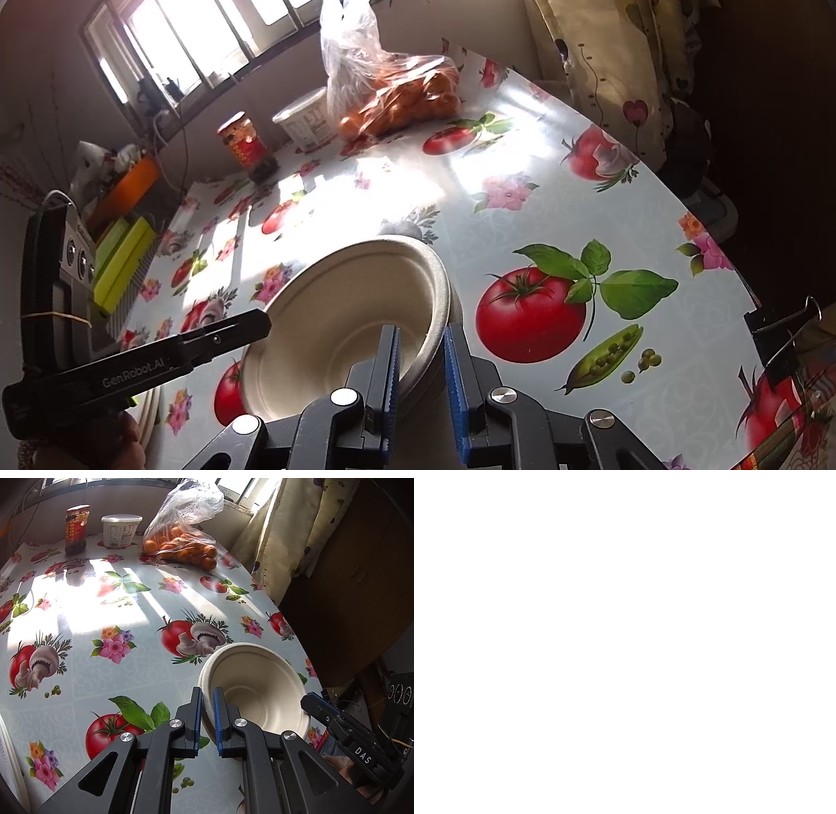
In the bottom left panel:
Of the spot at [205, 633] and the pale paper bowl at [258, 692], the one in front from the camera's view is the pale paper bowl at [258, 692].
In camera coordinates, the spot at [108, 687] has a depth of 5.8 inches.
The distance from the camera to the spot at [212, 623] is 10.5 inches.
